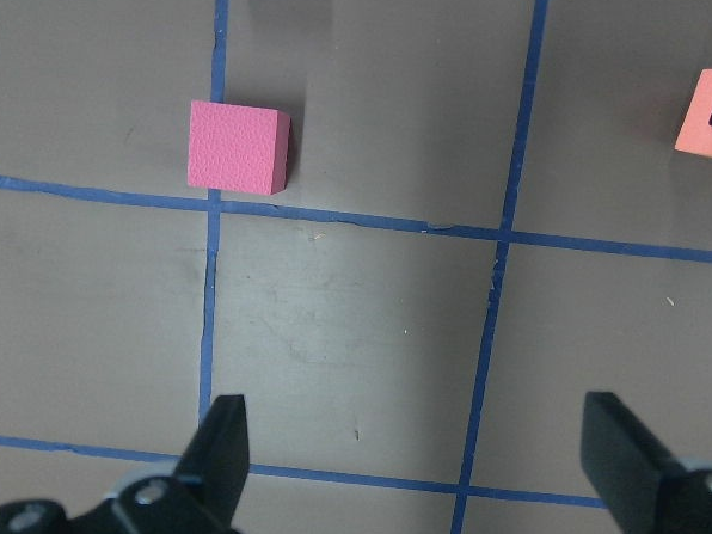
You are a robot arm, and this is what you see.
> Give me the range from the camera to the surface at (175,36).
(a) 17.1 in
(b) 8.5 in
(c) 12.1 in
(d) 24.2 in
(a)
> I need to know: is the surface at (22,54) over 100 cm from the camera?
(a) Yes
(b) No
(b)
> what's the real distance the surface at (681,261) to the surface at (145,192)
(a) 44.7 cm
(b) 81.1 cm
(a)
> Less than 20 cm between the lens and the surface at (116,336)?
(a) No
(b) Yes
(a)
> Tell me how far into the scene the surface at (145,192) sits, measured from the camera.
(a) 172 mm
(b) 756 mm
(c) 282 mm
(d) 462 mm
(d)
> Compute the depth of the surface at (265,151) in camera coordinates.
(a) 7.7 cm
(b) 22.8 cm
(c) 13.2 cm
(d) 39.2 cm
(d)
